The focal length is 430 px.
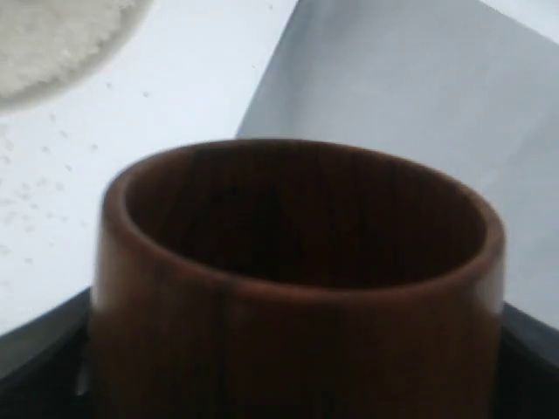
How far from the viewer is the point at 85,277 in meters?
0.35

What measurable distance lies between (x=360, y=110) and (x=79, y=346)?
1.243ft

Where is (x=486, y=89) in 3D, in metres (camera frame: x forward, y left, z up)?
(0.365, -0.174, 0.086)

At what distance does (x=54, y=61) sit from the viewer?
0.16 meters

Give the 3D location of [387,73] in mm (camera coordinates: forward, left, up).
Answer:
(405, -102, 110)

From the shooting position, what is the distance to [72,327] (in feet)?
0.26

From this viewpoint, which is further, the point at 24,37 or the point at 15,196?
the point at 15,196

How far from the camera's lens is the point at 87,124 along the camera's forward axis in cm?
25.8

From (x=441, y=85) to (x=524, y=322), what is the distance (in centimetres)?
33.8

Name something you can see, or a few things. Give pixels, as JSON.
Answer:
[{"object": "small reddish-brown wooden cup", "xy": [296, 288]}]

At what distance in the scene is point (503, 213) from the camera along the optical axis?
374mm

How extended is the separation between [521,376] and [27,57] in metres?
0.17

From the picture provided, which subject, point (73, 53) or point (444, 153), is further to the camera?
point (444, 153)

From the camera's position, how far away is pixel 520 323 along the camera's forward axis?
82 mm

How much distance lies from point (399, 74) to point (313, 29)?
10.0 cm

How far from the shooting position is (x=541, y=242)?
36.3 centimetres

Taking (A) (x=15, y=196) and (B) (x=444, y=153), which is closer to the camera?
(A) (x=15, y=196)

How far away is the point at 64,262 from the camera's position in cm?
31.8
